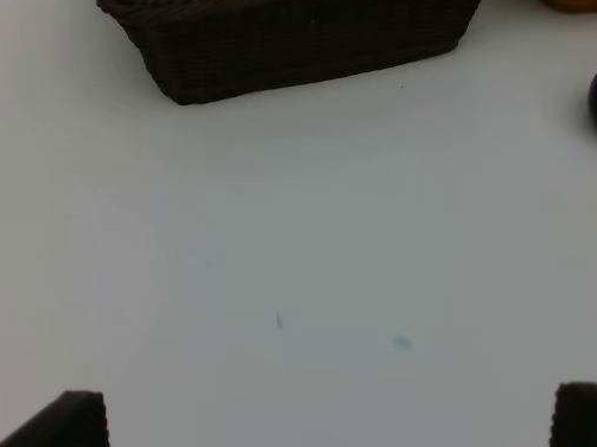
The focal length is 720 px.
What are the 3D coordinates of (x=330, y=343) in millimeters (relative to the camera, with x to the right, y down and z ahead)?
(18, 68, 408)

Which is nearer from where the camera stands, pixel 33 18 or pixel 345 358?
pixel 345 358

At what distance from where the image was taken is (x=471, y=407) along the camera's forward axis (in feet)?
1.259

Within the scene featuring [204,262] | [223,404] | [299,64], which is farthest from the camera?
[299,64]

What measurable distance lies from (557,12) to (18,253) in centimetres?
45.2

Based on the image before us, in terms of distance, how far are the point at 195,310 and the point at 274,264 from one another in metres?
0.056

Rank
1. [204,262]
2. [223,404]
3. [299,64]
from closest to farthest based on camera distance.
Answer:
[223,404] < [204,262] < [299,64]

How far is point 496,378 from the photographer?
0.394 metres

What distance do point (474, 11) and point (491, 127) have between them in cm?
8.4

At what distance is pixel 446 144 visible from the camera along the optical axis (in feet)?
1.653

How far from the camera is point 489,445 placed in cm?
37.1

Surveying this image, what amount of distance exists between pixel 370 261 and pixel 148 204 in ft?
0.486

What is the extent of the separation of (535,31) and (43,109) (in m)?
0.382

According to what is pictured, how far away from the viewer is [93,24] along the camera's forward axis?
57.8 cm

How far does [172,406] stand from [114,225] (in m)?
0.130

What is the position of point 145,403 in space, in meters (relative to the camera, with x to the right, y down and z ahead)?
(-0.082, 0.096, 0.385)

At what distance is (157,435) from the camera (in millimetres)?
375

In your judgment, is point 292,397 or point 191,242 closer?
point 292,397

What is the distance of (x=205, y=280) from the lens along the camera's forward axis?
1.422 feet

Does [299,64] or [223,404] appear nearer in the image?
[223,404]

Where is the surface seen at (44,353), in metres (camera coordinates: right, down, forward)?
(-0.141, 0.072, 0.402)

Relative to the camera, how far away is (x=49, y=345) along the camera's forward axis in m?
0.405

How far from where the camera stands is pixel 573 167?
1.609 feet
